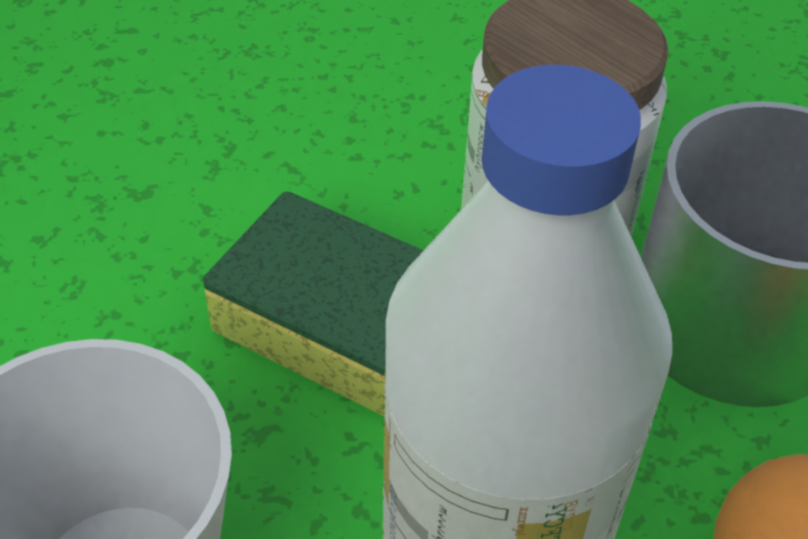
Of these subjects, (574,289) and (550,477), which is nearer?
(574,289)

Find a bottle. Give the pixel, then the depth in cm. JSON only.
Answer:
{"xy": [528, 331], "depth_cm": 23.5}

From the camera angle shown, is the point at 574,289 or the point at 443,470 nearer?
the point at 574,289

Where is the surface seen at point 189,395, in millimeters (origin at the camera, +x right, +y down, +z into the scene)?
(-66, 39, 349)

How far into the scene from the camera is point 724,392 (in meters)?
0.435

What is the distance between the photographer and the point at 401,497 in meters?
0.293

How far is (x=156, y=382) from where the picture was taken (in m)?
0.356

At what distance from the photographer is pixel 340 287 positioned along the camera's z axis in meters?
0.432

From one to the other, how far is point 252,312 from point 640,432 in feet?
0.672

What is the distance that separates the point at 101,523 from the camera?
1.296 ft

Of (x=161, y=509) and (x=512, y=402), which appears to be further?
(x=161, y=509)

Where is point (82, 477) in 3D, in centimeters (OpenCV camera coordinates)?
(-11.0, 7.1, 38.5)

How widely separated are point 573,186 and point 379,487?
0.736 ft

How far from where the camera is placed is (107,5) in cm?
60.3

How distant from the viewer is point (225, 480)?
321 millimetres

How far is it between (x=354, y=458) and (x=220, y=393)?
2.36 inches

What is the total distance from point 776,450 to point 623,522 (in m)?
0.069

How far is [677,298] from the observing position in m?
0.419
